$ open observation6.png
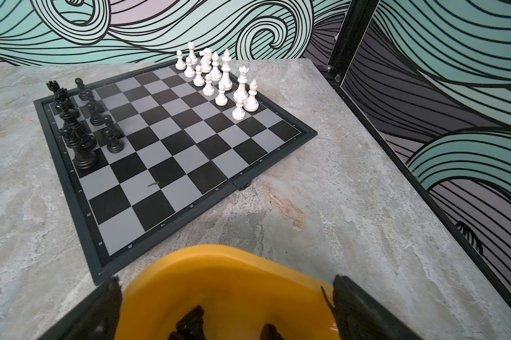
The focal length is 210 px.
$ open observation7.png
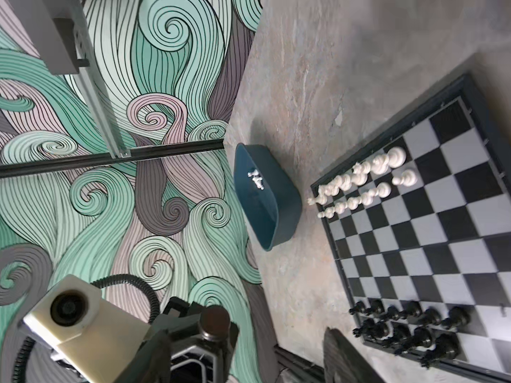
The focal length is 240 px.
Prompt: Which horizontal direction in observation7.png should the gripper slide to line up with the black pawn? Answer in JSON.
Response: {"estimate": "right"}

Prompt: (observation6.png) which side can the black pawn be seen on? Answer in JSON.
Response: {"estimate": "left"}

